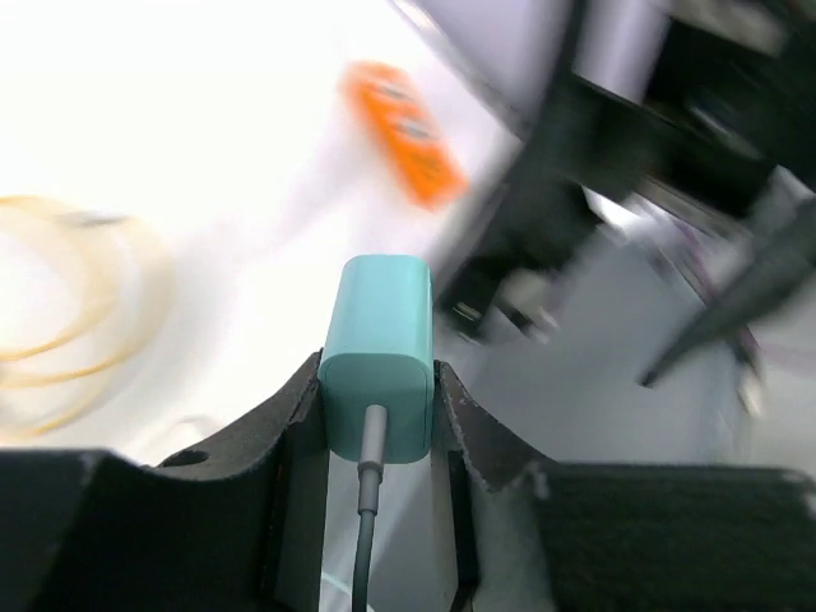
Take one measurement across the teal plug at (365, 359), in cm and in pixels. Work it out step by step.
Actual size ≈ 2.6 cm
Edge pixels: (320, 359), (432, 359)
Apparent size = 432 - 320 = 112 px
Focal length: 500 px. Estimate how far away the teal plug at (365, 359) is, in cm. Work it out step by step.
Distance = focal length · actual size / apparent size = 500 · 2.6 / 112 = 11.6 cm
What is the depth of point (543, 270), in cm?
48.3
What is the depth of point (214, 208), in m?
0.425
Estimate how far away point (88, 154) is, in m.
0.382
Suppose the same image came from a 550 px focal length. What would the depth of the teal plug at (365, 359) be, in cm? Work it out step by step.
Distance = focal length · actual size / apparent size = 550 · 2.6 / 112 = 12.8 cm
